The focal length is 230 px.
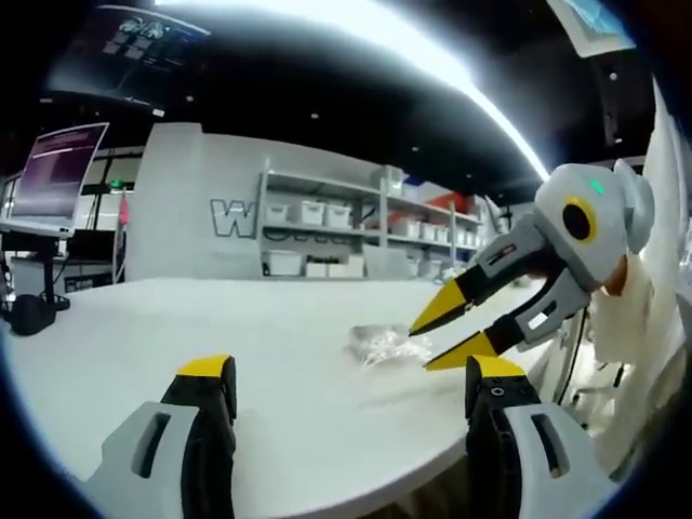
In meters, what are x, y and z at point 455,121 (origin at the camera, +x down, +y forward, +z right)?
(-2.200, 2.875, 1.686)

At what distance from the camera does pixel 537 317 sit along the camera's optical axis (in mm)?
131

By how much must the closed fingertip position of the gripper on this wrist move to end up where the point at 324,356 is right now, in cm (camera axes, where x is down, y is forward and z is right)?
(5.3, 10.5, -2.4)

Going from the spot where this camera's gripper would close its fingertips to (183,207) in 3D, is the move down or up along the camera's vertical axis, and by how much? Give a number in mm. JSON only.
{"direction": "up", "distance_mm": 698}

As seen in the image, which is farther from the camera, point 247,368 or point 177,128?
point 177,128

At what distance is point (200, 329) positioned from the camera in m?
0.260

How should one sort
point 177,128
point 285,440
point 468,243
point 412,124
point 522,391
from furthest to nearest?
1. point 468,243
2. point 412,124
3. point 177,128
4. point 285,440
5. point 522,391

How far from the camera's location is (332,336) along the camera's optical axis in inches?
11.85

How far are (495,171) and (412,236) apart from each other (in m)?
2.704

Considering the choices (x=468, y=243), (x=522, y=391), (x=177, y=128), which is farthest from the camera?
(x=468, y=243)

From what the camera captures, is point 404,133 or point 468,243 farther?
point 468,243

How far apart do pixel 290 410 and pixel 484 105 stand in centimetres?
319.1

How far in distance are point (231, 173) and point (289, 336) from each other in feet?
9.663

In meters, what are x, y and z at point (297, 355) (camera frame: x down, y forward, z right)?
(0.102, 0.226, -0.056)

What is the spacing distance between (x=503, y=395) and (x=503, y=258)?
0.428 ft

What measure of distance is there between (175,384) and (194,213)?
9.675 ft

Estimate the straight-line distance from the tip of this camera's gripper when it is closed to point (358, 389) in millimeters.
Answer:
66

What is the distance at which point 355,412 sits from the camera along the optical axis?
129 mm

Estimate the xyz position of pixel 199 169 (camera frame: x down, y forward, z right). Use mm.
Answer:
(-1163, 2306, -1935)

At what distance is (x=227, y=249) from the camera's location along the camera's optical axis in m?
2.451

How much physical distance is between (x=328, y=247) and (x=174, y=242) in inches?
81.16

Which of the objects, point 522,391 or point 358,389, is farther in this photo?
point 358,389

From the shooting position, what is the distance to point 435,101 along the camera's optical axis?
255.1cm

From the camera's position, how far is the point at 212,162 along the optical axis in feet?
7.866

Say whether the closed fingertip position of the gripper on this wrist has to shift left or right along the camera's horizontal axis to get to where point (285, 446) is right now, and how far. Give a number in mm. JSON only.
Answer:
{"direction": "left", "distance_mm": 32}

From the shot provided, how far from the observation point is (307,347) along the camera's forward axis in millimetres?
252

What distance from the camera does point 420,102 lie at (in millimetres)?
2614
